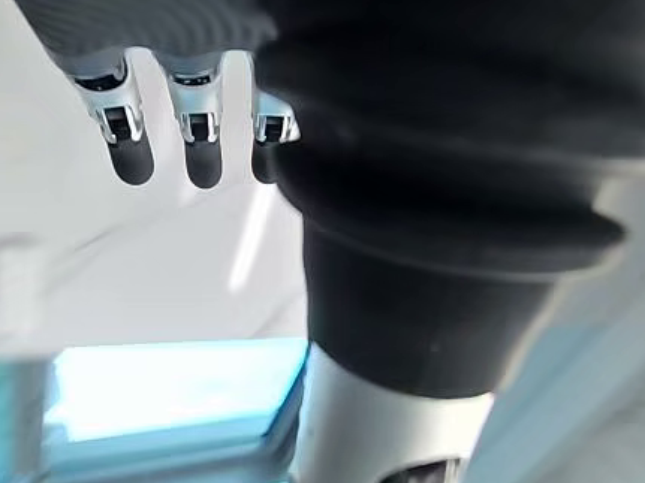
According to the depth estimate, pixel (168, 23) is 7.2 cm from the camera.
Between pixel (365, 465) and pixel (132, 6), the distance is 7.8 cm.
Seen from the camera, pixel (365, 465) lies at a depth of 6.8 cm.
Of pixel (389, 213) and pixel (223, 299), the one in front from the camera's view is pixel (389, 213).
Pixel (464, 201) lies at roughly 5.1 cm from the camera.
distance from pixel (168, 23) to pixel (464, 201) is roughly 5.7 cm
